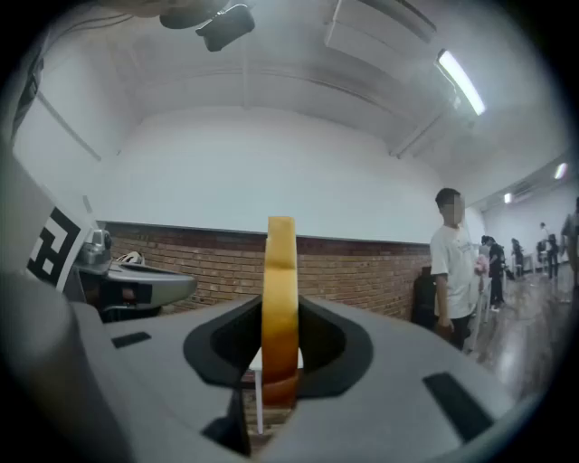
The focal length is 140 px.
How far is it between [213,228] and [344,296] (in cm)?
124.4

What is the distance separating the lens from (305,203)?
1.13 m

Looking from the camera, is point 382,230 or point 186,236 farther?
point 382,230

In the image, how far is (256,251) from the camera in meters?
1.10

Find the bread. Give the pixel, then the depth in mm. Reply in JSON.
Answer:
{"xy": [280, 297], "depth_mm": 94}

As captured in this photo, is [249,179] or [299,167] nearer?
[249,179]

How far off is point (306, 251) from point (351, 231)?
44.2 centimetres

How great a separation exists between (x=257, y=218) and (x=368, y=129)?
7.072 feet

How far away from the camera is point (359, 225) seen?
1174mm

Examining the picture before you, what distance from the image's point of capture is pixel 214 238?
3.481ft

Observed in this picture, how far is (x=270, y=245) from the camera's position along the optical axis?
0.351 ft

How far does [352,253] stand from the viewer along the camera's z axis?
4.072ft

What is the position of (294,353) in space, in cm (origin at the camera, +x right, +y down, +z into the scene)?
(0.5, 8.5, 7.6)

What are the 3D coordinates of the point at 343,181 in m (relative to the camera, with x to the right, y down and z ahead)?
(0.562, -0.500, 1.272)

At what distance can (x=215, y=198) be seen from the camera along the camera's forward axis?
3.303ft

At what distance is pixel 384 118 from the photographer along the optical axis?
1418 mm

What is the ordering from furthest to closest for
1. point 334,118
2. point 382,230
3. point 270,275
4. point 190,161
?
1. point 334,118
2. point 382,230
3. point 190,161
4. point 270,275

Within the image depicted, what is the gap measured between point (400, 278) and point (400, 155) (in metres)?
1.82
